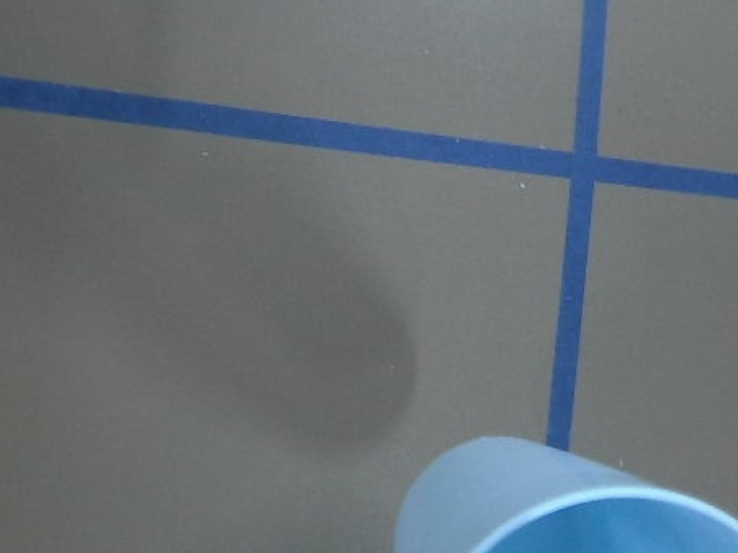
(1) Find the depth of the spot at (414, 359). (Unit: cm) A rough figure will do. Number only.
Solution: 28
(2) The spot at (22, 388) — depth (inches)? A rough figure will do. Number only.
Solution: 10
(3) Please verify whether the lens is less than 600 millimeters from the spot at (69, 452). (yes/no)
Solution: yes
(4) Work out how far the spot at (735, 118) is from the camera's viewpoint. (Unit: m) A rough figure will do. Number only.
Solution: 0.30
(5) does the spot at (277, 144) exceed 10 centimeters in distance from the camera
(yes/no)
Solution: yes
